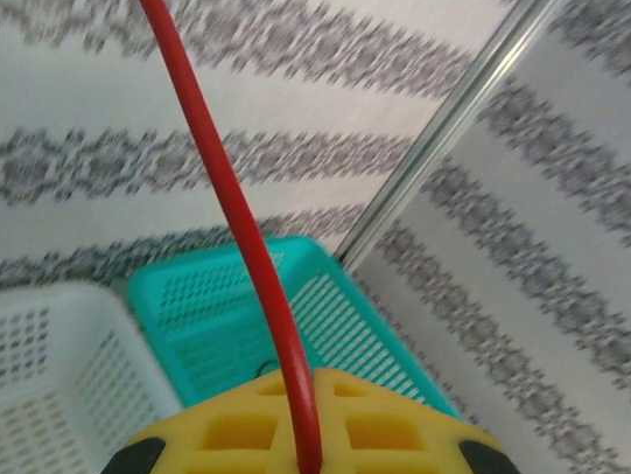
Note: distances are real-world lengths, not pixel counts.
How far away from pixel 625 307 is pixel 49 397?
631 mm

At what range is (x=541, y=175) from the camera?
59.1cm

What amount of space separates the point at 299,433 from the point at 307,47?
39.5cm

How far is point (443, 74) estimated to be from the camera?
57.7 centimetres

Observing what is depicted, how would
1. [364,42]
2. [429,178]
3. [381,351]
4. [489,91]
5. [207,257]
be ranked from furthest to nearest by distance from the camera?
[429,178], [489,91], [381,351], [207,257], [364,42]

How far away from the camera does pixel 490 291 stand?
0.665 meters

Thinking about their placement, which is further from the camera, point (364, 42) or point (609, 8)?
point (609, 8)

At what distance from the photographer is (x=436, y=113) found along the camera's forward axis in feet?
2.106

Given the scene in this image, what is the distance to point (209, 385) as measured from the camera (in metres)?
0.497

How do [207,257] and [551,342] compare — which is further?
[551,342]

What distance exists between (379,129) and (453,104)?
12.4 centimetres

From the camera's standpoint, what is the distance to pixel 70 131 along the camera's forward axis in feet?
1.065

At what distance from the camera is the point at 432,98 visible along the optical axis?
608mm

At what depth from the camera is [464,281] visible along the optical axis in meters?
0.689

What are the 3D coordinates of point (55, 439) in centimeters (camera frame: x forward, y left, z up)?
(39.1, 22.3, -17.4)

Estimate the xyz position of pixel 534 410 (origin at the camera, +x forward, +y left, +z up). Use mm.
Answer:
(648, -306, -242)

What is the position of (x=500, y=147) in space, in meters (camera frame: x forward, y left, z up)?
(0.620, -0.251, 0.121)

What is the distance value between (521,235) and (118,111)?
0.520 m

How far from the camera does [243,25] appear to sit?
1.138 feet

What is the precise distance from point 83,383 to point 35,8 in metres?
0.308

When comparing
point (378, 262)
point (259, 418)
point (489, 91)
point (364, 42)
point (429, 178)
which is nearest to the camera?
point (259, 418)

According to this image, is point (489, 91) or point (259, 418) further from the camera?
point (489, 91)

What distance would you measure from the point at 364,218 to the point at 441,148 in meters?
0.170
